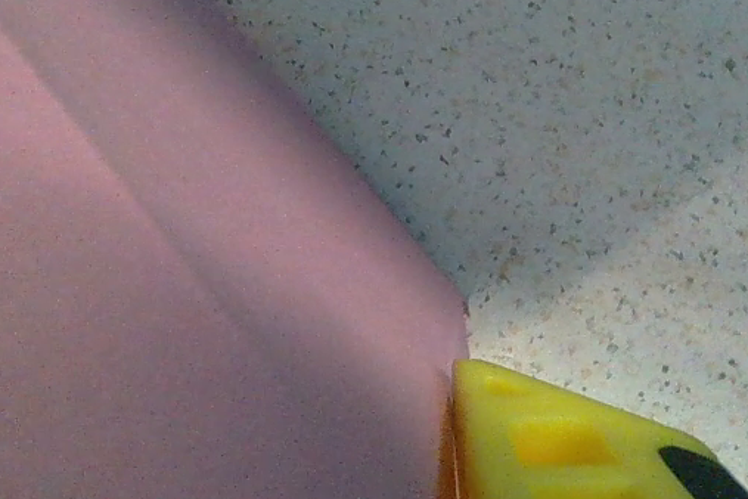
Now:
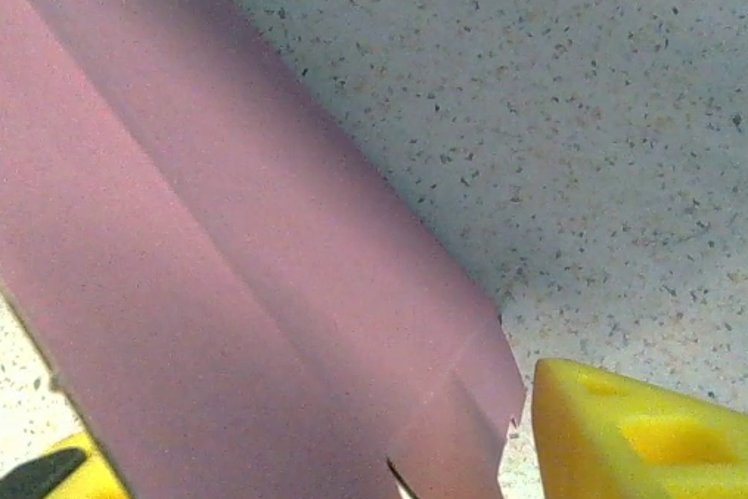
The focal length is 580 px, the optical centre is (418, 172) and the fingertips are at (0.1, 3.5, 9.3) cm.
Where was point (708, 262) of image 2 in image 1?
[715, 219]
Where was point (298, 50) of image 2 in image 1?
[250, 37]
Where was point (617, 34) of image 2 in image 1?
out of view
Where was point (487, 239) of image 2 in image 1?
[474, 220]
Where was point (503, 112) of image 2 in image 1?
[479, 82]
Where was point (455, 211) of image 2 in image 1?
[436, 193]
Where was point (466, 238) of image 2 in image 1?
[452, 221]
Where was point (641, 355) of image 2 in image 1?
[652, 327]
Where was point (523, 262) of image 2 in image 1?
[515, 240]
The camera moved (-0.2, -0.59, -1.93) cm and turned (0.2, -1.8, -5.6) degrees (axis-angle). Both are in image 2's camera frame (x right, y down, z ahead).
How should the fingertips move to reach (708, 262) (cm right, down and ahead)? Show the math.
Match in image 1: (715, 219)
Lens distortion: small
Without the rotation = (715, 219) rotated by (-0.2, 1.8, 5.6) degrees = (732, 252)
Parallax in x = 732 − 708 = 24 px
Pixels from centre = 732 − 418 = 314 px
Depth = (focal length × move right − pixels from centre × move ahead) / parallax = (580 × (-0.2) − 314 × (-1.93)) / 24 = (-116 − (-606.02)) / 24 = 490.02 / 24 = 20.4 cm
Right of the camera = (x − centre x) × depth / focal length = (708 − 418) × 20.4 / 580 = 10.2 cm
Down from the camera = (y − centre y) × depth / focal length = (262 − 172) × 20.4 / 580 = 3.2 cm
Offset = (right, down, depth) − fingertips = (10.2, 3.2, 20.4) − (0.1, 3.5, 9.3) = (10.1, -0.3, 11.1) cm
Between the fingers? no
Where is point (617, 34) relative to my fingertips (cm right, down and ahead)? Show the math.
Match in image 1: out of view, so can't triangulate
Depth ≈ 22.7 cm
Right of the camera = (x − centre x) × depth / focal length = (617 − 418) × 22.7 / 580 = 7.8 cm
Down from the camera = (y − centre y) × depth / focal length = (34 − 172) × 22.7 / 580 = -5.4 cm
Offset = (right, down, depth) − fingertips = (7.8, -5.4, 22.7) − (0.1, 3.5, 9.3) = (7.7, -8.9, 13.4) cm
Between the fingers? no
